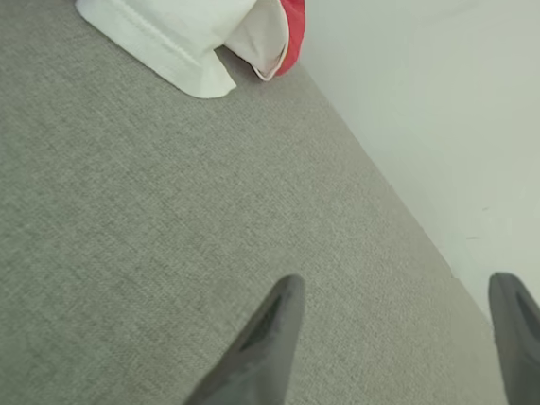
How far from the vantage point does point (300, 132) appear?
1.105 feet

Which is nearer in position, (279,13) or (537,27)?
(279,13)

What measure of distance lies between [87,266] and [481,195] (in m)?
0.530

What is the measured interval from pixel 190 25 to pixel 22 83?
0.081 m

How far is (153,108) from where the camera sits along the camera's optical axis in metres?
0.241

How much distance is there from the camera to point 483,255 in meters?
0.620

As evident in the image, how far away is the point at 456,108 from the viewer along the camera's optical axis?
1.786 ft

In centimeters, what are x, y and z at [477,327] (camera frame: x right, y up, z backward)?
(20.1, -12.3, -41.7)

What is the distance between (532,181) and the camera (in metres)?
0.550

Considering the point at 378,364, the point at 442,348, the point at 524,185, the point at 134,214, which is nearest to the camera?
the point at 134,214

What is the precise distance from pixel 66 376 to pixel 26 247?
4.4cm

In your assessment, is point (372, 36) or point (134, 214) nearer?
point (134, 214)

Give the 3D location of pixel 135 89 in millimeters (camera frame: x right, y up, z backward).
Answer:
(-59, 52, -239)

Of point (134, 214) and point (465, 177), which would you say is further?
point (465, 177)

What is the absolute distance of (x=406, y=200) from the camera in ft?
2.045

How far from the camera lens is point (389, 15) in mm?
528

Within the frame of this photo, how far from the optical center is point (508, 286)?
0.090 m

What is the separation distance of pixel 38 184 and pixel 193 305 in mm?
69

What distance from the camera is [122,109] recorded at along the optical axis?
0.227 m

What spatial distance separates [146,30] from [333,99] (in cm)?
38.0

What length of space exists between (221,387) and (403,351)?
0.237 metres

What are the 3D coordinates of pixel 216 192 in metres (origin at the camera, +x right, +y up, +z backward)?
(-0.025, 0.005, -0.241)

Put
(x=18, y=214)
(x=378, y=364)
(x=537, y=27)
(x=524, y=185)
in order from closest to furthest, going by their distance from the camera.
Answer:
(x=18, y=214)
(x=378, y=364)
(x=537, y=27)
(x=524, y=185)
